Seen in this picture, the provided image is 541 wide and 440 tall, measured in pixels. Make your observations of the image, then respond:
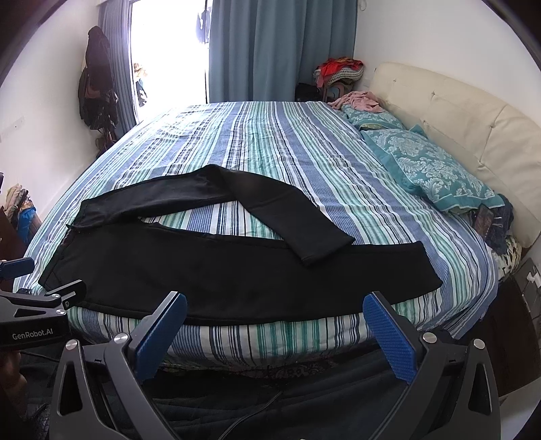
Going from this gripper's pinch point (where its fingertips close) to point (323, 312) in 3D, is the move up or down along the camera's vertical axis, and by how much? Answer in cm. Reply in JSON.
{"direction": "down", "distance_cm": 8.8}

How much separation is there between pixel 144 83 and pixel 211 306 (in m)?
3.581

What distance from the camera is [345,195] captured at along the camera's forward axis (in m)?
0.568

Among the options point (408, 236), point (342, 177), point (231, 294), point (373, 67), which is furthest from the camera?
point (373, 67)

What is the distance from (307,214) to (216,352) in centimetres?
34.2

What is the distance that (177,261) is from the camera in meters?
0.356

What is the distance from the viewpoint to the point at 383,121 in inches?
38.87

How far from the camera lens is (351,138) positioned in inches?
36.59

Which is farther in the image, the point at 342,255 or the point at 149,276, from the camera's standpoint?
the point at 342,255

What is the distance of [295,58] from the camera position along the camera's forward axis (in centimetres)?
169.6

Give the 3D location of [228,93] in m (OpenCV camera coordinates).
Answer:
(-0.545, -1.660, 2.048)

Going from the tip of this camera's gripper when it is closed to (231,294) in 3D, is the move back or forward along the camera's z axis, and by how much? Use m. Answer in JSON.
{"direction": "forward", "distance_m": 0.191}

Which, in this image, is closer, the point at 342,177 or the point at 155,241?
the point at 155,241

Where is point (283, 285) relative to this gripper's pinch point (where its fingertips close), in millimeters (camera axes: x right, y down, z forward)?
(16, 49, 207)

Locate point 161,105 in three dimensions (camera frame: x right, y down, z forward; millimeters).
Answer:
(-1770, -2017, 2494)

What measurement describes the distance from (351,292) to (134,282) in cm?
38.7

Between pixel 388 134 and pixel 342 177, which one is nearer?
pixel 342 177

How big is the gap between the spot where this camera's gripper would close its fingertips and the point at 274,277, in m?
0.221

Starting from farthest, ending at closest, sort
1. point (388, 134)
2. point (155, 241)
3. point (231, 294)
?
point (388, 134), point (155, 241), point (231, 294)

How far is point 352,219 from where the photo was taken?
482 mm

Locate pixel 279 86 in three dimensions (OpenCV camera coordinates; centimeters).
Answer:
(6.9, -164.6, 193.3)

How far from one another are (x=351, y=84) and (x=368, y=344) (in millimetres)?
2554

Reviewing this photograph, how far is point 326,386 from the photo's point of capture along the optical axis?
8.34 inches

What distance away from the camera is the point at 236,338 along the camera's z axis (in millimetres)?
278

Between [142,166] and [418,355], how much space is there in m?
0.878

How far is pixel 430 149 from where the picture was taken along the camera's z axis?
0.645 meters

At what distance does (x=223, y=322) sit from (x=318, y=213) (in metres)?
0.317
